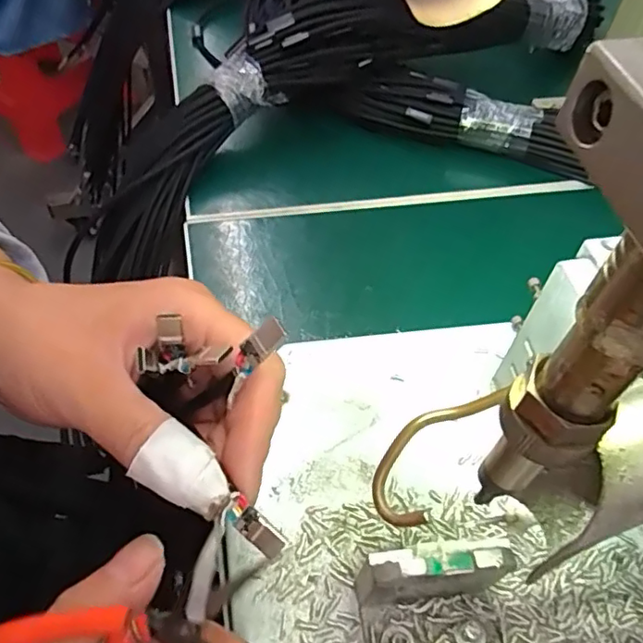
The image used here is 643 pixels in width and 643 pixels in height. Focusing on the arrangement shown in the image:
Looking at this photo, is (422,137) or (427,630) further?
(422,137)

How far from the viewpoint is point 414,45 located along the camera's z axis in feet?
1.365

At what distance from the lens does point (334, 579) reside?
225 millimetres

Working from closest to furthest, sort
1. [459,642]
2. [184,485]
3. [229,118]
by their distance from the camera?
[184,485] < [459,642] < [229,118]

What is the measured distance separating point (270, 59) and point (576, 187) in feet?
0.740

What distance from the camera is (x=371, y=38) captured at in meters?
0.397

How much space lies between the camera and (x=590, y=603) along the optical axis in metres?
0.227

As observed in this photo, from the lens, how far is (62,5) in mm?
1328

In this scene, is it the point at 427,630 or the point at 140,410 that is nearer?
the point at 140,410

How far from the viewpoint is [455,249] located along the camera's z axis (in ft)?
1.211

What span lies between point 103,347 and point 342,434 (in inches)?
4.84

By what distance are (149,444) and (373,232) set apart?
0.790ft

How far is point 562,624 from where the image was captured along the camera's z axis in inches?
8.72

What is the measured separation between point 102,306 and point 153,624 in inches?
3.75

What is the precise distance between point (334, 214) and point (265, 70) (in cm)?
10.5

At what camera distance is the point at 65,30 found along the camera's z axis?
136.3 centimetres

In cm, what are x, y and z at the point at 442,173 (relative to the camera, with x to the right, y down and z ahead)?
(8.9, -10.9, 43.1)

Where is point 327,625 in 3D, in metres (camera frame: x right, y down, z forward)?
(0.002, 0.113, 0.215)

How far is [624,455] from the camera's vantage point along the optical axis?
0.135 m

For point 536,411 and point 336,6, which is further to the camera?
point 336,6

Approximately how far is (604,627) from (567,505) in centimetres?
9.0

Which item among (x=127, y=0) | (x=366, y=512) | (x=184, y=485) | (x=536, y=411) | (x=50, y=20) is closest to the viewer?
(x=536, y=411)

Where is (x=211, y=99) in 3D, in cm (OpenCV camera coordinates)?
(-7.0, -14.2, 37.3)
